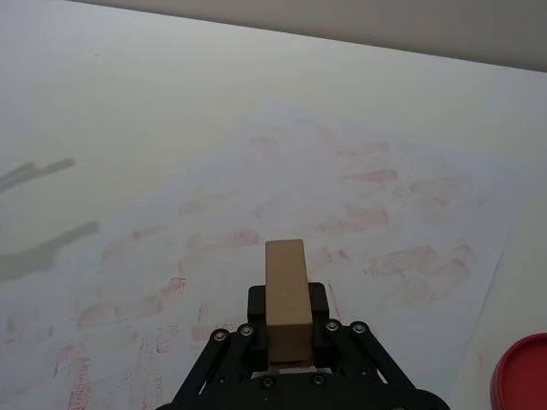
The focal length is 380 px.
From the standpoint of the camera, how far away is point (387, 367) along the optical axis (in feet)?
0.414

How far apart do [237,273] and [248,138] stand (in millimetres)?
127

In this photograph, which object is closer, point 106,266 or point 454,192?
point 106,266

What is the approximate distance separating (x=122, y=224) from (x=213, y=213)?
0.187 ft

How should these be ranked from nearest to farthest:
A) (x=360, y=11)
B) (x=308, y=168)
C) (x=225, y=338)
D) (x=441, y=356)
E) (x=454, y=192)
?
(x=225, y=338) → (x=441, y=356) → (x=454, y=192) → (x=308, y=168) → (x=360, y=11)

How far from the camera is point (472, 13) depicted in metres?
0.344

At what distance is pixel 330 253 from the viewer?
20.9cm

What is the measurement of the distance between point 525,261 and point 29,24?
671mm

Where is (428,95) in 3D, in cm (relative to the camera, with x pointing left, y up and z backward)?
(-13.4, 9.5, -32.3)

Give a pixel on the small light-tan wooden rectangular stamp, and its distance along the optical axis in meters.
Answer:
[287, 276], 0.162 meters

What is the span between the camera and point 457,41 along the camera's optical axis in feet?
1.197

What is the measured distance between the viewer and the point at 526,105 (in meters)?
0.303

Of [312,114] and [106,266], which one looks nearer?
[106,266]

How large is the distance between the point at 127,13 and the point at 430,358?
579mm

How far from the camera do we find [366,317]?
0.180 metres

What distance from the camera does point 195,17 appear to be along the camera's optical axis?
0.503m

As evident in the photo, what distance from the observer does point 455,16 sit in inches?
13.86

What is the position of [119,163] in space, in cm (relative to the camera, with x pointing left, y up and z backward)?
(11.5, 3.1, -28.2)
